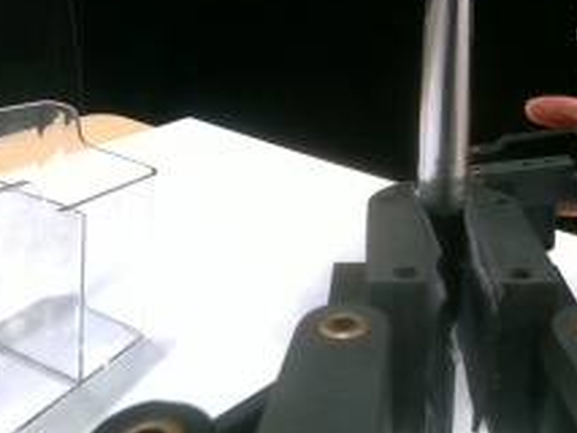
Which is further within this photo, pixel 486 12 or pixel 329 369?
pixel 486 12

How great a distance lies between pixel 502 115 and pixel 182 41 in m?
0.751

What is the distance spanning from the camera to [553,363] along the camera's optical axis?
0.066 meters

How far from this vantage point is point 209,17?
4.410ft

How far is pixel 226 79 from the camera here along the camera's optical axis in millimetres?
1374

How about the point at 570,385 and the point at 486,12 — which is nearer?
the point at 570,385

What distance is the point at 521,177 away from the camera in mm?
253

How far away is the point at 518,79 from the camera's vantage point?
1.059 metres

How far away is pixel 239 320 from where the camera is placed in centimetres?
31.6

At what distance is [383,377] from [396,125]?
118.0 cm

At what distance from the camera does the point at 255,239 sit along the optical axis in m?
0.397

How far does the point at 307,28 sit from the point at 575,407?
1.245m

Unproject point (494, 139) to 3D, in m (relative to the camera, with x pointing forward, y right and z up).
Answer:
(1.119, 0.408, 0.153)

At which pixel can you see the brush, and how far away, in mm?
(442, 77), 91 mm

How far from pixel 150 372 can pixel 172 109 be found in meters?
1.263

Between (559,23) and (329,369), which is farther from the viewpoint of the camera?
(559,23)

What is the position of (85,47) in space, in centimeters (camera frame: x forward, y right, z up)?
(152.4, -49.1, 41.8)

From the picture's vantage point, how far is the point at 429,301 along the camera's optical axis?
7.6 cm
